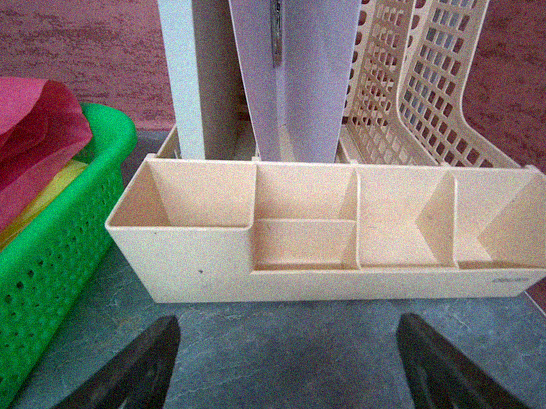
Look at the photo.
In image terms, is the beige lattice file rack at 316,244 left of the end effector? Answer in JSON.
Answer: {"answer": false}
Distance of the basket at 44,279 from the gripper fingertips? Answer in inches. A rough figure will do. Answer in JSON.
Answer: {"answer_in": 6}
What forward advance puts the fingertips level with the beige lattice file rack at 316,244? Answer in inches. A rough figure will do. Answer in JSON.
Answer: {"answer_in": 4}
